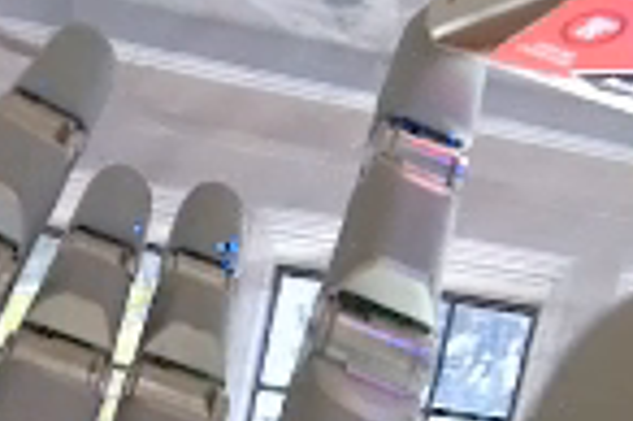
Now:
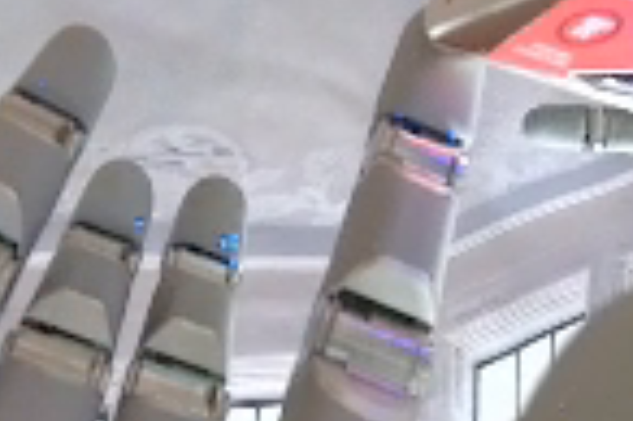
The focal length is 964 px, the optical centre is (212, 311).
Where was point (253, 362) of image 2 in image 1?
out of view
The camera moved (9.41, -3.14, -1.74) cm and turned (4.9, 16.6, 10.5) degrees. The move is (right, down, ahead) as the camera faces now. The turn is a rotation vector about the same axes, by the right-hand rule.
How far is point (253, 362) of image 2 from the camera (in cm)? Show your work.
Match in image 1: out of view, so can't triangulate
Depth by eye ~ 68.4 cm
